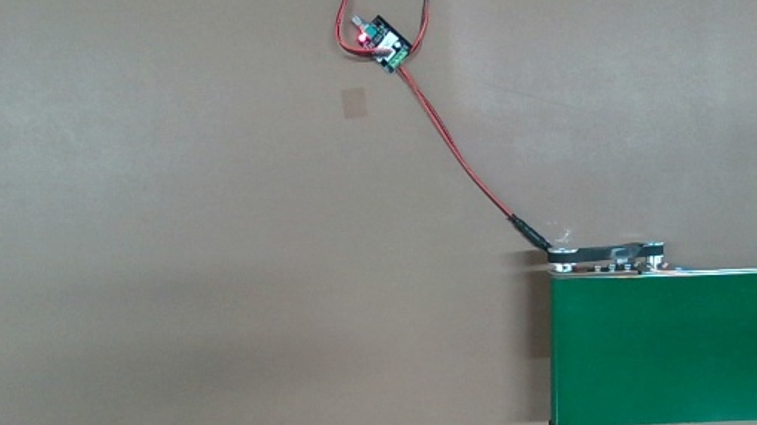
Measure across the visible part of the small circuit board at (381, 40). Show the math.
Actual size: about 6.4 cm
Endpoints: (357, 16), (402, 61)
Size in the image = sqrt((402 - 357)^2 + (61 - 16)^2) = 64 px
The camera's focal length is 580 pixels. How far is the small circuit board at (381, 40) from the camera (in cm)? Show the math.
Depth = focal length * actual size / size in the image = 580 * 6.4 / 64 = 58.0 cm
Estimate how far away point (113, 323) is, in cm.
61.8
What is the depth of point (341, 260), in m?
0.610
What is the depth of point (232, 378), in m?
0.625
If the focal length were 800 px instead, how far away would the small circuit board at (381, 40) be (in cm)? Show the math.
Depth = focal length * actual size / size in the image = 800 * 6.4 / 64 = 80.0 cm
